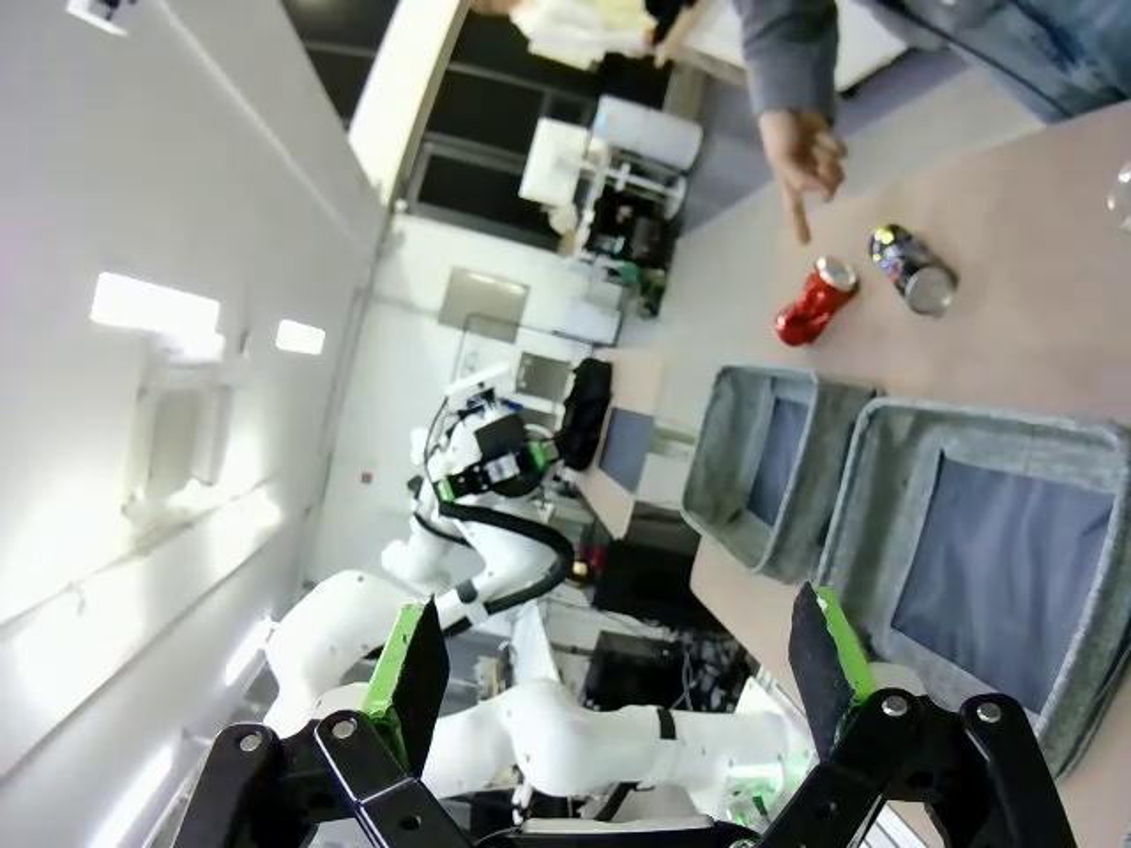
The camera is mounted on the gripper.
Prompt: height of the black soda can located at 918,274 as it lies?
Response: around 50 mm

